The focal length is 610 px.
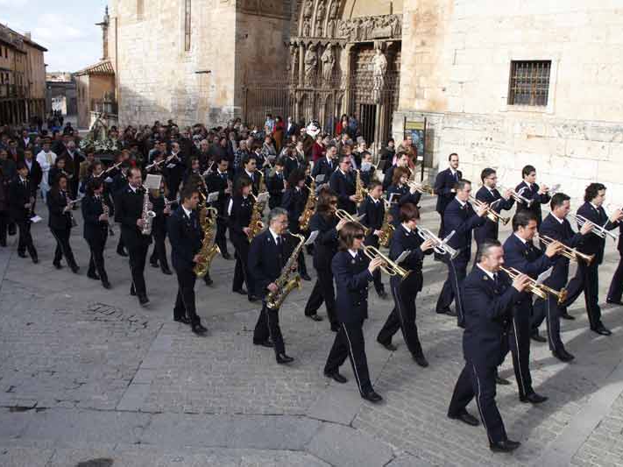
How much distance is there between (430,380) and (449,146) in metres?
10.6

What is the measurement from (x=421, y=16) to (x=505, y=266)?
1236cm

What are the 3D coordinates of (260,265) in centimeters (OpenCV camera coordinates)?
(-54, 35, 654)

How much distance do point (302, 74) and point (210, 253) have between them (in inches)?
576

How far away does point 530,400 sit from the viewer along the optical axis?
582 centimetres

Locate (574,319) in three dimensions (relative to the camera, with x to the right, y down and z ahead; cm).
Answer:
(341, 111, 791)

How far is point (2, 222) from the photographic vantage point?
11453mm

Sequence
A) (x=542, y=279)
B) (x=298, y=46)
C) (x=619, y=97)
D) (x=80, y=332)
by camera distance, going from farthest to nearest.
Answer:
(x=298, y=46) → (x=619, y=97) → (x=80, y=332) → (x=542, y=279)

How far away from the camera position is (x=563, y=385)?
619cm

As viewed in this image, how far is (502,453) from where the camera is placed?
197 inches

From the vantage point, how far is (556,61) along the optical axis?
1340 cm

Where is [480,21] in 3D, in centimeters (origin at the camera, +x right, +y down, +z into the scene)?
(407, -510, 1468)

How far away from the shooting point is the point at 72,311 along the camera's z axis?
26.7ft

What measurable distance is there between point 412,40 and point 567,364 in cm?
1241

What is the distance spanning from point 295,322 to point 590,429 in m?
3.70

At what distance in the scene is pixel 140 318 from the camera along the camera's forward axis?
7930mm

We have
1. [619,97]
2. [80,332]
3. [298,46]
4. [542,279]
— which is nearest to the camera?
[542,279]

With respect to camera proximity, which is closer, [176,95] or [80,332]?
[80,332]

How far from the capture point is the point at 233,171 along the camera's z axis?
1404cm

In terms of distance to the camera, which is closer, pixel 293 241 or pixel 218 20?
pixel 293 241

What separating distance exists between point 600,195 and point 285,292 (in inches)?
165

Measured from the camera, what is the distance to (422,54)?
1686 centimetres
